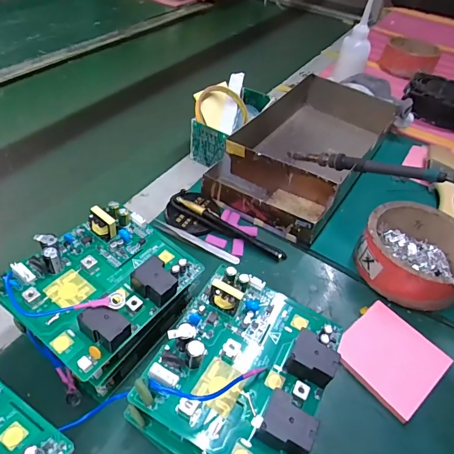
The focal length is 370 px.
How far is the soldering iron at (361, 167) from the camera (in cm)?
47.2
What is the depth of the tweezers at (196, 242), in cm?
43.7
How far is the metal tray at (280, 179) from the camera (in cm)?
55.3
